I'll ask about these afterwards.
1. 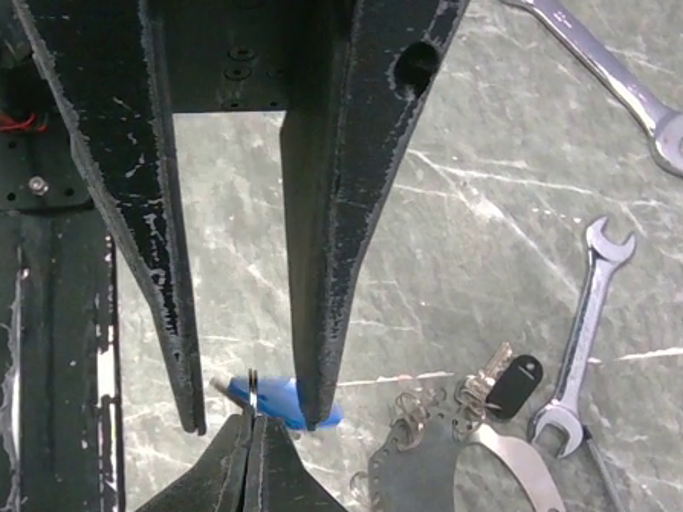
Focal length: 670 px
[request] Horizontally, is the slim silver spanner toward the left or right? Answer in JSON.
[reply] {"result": "right"}
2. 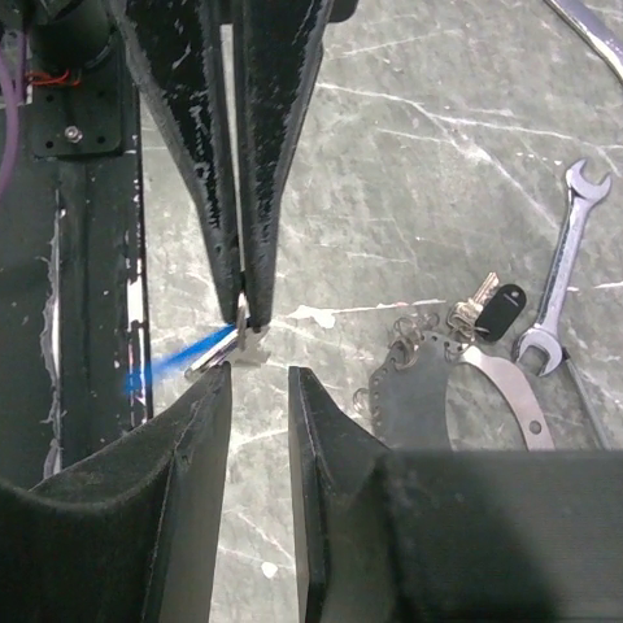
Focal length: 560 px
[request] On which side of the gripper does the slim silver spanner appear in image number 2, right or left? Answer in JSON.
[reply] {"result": "right"}
